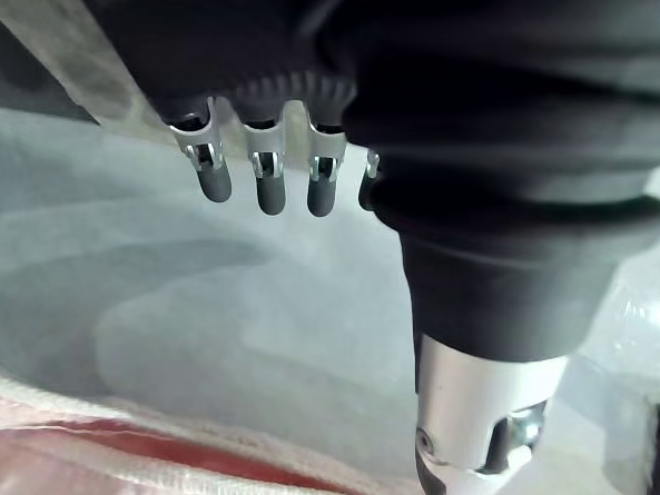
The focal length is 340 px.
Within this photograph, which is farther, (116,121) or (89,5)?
(116,121)

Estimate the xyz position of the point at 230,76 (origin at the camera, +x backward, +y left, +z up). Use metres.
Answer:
(-0.081, 0.024, 0.041)

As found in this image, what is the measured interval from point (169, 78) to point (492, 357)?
0.325ft

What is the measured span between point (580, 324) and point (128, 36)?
11.4 centimetres

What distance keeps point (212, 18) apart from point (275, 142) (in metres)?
0.069

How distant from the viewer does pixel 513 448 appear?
0.074m

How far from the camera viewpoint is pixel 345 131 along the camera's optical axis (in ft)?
0.232

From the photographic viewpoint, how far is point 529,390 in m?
0.065

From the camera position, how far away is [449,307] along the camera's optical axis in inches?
2.54

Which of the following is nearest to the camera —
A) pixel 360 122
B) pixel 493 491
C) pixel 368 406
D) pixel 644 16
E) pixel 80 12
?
pixel 644 16

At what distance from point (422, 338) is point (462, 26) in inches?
2.41

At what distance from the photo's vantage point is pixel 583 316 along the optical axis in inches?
2.36

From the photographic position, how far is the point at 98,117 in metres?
0.175

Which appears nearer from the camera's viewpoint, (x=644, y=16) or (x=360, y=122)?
(x=644, y=16)

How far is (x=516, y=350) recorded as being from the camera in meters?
0.061

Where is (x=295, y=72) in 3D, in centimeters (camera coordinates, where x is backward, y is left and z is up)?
(-7.6, 0.8, 3.9)

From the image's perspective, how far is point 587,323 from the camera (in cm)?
6.2

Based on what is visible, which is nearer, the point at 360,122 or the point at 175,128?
the point at 360,122

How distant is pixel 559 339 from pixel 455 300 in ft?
0.064

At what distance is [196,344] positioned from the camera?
164 millimetres

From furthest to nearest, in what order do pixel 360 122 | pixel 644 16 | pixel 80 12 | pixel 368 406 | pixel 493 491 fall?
pixel 368 406 → pixel 80 12 → pixel 493 491 → pixel 360 122 → pixel 644 16

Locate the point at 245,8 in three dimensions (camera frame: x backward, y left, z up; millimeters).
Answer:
(-65, 16, 46)
